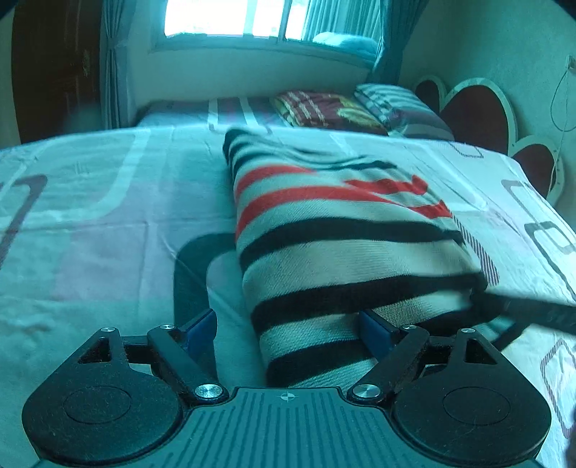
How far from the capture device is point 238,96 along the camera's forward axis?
1.623 meters

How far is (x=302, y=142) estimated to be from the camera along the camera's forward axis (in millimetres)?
391

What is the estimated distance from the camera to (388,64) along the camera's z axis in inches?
62.16

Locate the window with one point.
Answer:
[230,18]

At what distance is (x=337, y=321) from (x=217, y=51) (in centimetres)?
187.7

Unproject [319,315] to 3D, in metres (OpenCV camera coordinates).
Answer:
(0.014, 0.033, 0.132)

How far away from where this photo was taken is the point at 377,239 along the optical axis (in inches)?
6.31

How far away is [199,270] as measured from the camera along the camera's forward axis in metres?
0.205

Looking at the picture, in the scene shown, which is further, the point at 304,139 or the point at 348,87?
the point at 348,87

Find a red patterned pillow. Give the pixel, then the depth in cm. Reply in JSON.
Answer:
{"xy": [324, 109], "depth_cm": 124.6}

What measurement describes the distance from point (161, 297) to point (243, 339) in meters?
0.070

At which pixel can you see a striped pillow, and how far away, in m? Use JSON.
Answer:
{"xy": [400, 104], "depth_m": 1.313}

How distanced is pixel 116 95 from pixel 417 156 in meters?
1.731

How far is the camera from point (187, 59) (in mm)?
1327

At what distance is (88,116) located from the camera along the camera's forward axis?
129.5cm

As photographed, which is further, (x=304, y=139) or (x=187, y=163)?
(x=304, y=139)

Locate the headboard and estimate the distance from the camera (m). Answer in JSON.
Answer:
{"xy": [478, 111], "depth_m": 1.240}

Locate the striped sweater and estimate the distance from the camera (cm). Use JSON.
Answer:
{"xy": [342, 237], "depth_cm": 16.1}

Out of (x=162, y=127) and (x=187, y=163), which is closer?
(x=187, y=163)

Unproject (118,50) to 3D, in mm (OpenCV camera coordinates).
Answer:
(-1045, -1206, 1025)

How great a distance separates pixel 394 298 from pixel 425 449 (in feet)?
0.345

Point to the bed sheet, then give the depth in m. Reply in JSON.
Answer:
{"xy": [107, 223], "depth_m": 0.213}

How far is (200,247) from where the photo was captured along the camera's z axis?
22.3 cm
